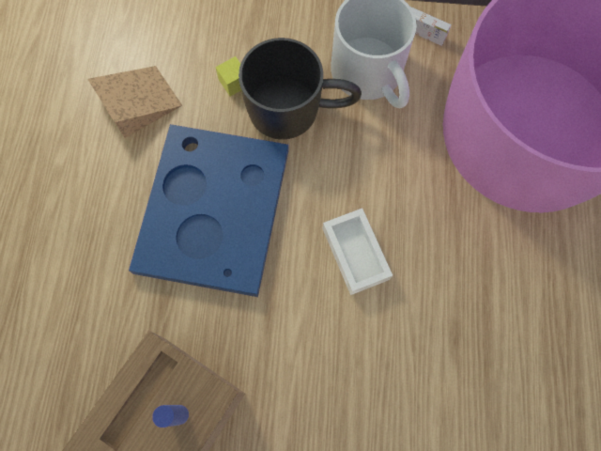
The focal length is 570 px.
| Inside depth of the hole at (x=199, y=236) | 0.4 centimetres |
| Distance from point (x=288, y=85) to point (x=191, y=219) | 18.7 centimetres |
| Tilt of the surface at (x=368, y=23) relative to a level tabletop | 90° |
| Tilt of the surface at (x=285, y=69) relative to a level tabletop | 85° |
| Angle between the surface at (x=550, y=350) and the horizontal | 0° |
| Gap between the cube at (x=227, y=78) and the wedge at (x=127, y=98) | 5.0 centimetres |
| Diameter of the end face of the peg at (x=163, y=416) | 1.5 centimetres |
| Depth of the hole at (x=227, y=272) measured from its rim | 0.5 centimetres |
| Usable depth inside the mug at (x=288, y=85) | 6.5 centimetres |
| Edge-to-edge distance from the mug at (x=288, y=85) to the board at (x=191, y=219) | 0.9 centimetres |
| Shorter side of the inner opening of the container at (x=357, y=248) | 3.0 centimetres |
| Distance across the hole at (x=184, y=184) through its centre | 4.5 centimetres |
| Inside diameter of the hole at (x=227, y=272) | 0.8 centimetres |
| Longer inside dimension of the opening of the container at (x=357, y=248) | 6.2 centimetres |
